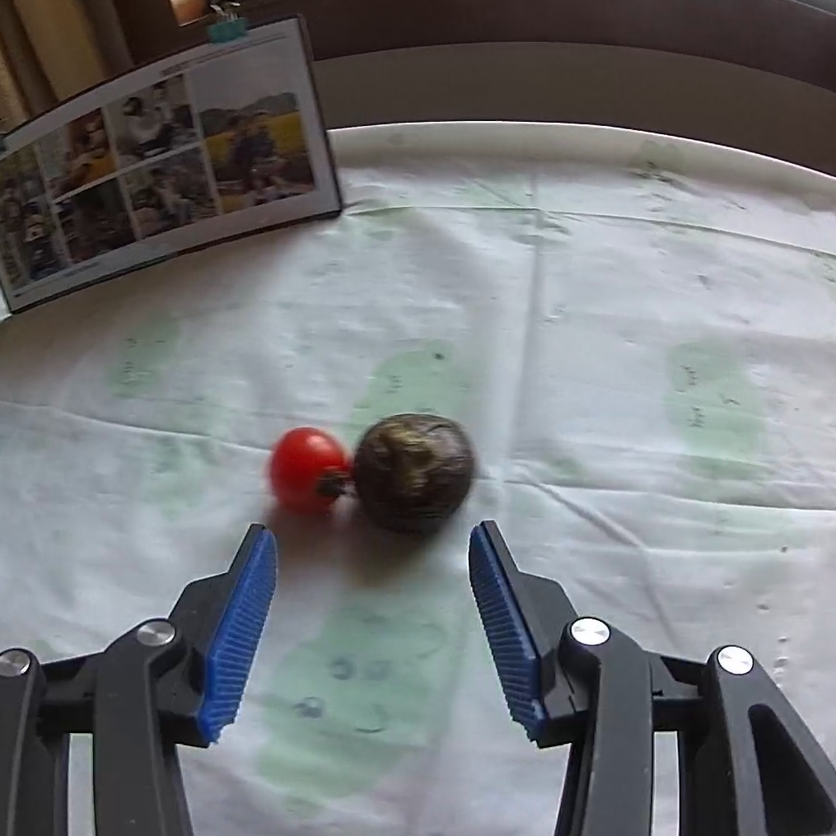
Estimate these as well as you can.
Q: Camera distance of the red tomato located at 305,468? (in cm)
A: Roughly 15.7 centimeters
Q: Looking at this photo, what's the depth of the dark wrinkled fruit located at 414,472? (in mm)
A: Roughly 148 millimeters
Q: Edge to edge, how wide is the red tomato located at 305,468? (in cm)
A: Roughly 2.7 centimeters
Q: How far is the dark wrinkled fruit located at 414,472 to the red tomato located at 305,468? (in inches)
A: Roughly 1.4 inches
